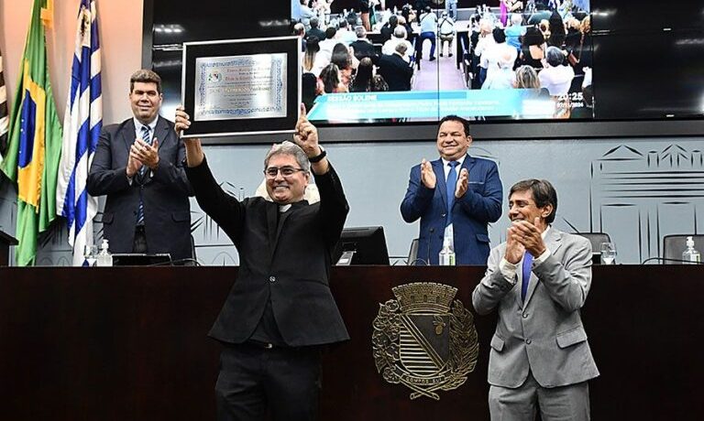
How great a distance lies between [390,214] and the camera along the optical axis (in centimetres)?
610

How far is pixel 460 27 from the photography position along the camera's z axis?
611 centimetres

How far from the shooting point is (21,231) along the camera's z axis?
6078 mm

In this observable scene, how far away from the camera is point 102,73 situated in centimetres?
648

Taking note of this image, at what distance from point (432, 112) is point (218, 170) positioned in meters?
1.67

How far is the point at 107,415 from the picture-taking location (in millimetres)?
3459

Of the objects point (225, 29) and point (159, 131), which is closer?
point (159, 131)

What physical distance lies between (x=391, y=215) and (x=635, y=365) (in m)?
3.01

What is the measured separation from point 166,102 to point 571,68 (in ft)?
9.98

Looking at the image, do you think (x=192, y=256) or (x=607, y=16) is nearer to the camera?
(x=192, y=256)

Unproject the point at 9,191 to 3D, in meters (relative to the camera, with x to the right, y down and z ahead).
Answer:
(-2.64, -0.15, 6.35)

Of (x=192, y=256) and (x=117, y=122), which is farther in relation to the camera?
(x=117, y=122)

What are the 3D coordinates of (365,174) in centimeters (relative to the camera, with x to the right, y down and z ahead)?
(10, -27, 613)

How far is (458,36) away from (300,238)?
368 centimetres

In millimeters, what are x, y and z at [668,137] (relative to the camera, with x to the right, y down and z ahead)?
(2255, -519, 5859)

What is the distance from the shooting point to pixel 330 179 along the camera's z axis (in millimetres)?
2725

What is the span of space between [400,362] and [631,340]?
0.92m

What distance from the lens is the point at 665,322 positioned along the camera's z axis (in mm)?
3273

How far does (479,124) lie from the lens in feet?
19.6

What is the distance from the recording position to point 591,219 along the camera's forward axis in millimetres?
5914

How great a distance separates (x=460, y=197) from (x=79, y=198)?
10.9 feet
